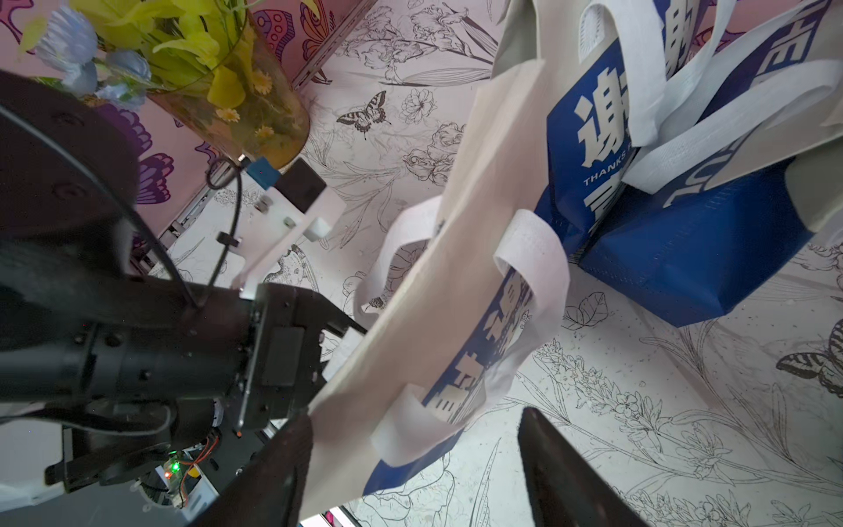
The side offset from the fingertips to the bag near (x=692, y=244) works out to 21.8 centimetres right.
Along the tool axis, the bag near (x=692, y=244) sits beyond the tool tip by 15.3 centimetres.
